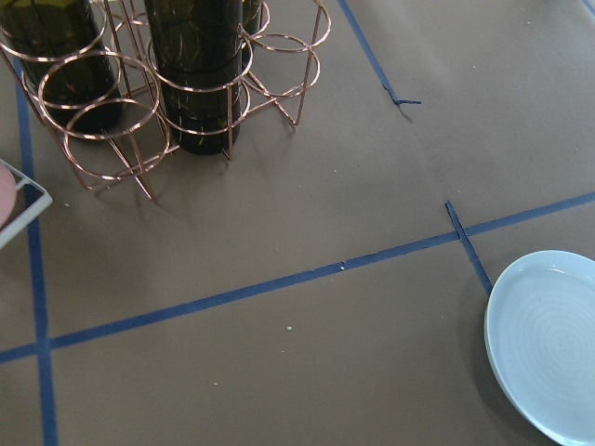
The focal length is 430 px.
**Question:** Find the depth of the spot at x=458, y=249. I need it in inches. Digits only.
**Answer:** 17.5

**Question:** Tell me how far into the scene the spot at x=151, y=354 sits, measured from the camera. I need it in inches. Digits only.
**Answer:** 14.2

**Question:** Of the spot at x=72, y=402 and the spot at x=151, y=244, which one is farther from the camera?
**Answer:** spot at x=151, y=244

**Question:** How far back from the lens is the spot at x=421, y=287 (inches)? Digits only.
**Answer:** 16.5

